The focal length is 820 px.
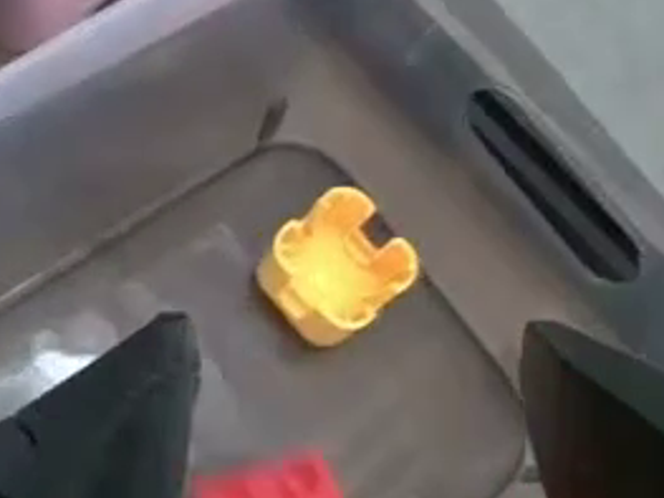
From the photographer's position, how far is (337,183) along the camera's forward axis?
9.60 inches

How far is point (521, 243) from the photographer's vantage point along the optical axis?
251 millimetres

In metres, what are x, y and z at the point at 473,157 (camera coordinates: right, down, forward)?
(0.036, -0.024, 0.215)

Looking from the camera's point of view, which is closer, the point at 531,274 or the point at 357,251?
the point at 357,251

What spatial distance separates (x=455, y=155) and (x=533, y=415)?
149 millimetres

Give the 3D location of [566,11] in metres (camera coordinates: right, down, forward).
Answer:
(0.443, -0.450, 1.560)

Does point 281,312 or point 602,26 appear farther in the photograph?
point 602,26

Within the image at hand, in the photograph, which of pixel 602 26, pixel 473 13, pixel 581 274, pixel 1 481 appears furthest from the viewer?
pixel 602 26

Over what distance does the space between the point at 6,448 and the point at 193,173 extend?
6.44 inches

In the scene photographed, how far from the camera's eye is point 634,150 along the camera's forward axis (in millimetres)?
1490

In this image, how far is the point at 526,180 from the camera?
20.6 centimetres

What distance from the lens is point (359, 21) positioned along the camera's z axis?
0.200 meters

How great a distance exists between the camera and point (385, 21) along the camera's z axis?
19.3 centimetres

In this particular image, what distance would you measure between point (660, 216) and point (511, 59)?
1.95 inches

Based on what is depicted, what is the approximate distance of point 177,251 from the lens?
0.224 metres

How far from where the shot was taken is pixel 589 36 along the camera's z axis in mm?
1555

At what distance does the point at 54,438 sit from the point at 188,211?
0.161 meters
